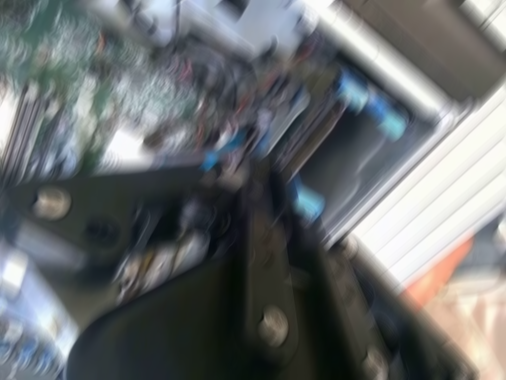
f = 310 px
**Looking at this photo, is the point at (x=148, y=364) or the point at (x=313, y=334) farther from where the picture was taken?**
The point at (x=313, y=334).

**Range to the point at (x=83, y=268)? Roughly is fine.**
Approx. 6 cm.

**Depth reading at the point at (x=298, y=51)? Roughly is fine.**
Approx. 22 cm.

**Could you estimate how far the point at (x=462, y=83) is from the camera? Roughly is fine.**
Approx. 16 cm.

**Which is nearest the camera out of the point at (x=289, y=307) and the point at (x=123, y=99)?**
The point at (x=289, y=307).

